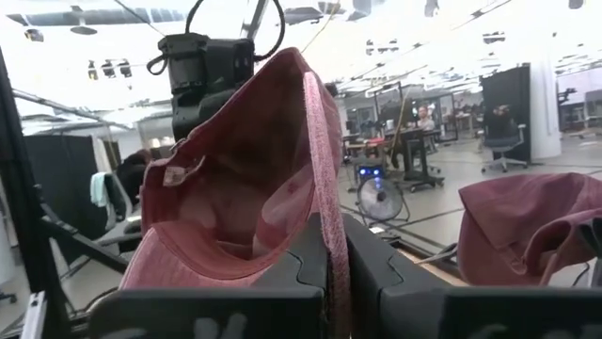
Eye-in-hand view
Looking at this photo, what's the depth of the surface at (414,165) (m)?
4.97 m
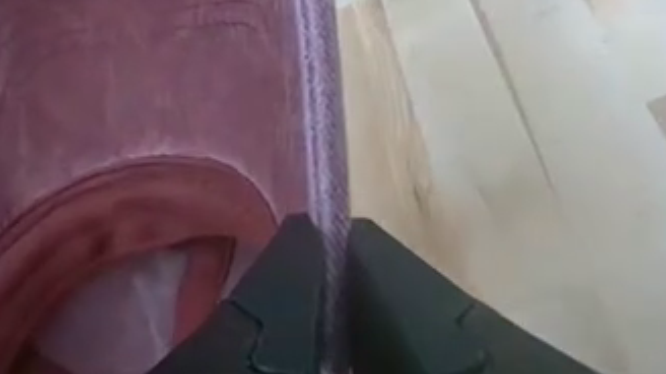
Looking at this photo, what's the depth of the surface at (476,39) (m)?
0.32 m
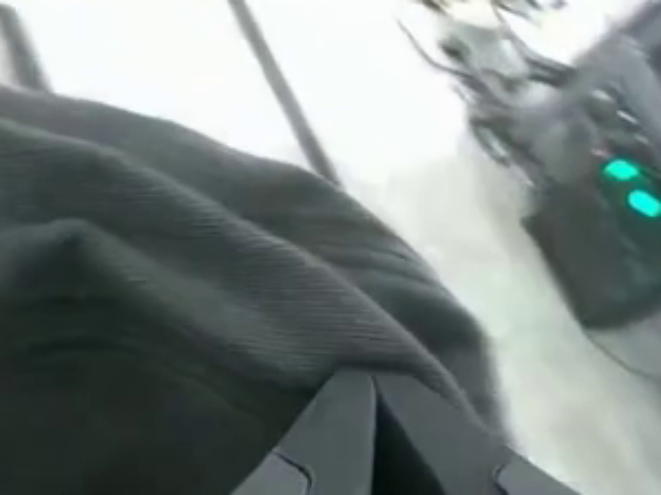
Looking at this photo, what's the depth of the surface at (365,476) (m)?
0.07 m
